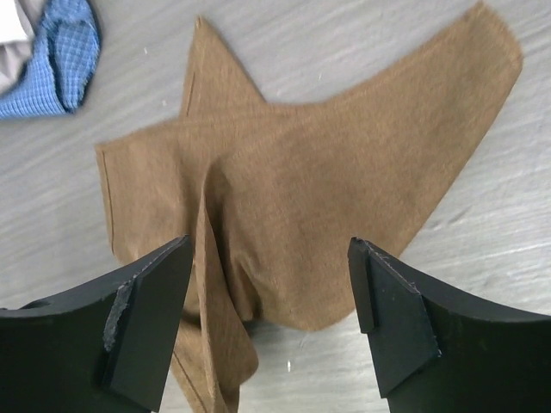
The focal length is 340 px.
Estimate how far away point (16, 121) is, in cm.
42.5
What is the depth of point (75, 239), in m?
0.386
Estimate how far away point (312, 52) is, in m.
0.289
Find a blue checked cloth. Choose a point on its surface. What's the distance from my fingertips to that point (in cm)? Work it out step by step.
Where the fingertips would meet: at (270, 246), depth ≈ 14.9 cm
Blue checked cloth: at (50, 88), depth ≈ 36.8 cm
Forward = object depth - fingertip depth = 36.8 - 14.9 = 21.9 cm
Right of the fingertips ≈ -24.7 cm
Down from the fingertips ≈ -14.8 cm
Distance = √(forward² + right² + down²) = √(21.9² + (-24.7)² + (-14.8)²) = 36.2 cm
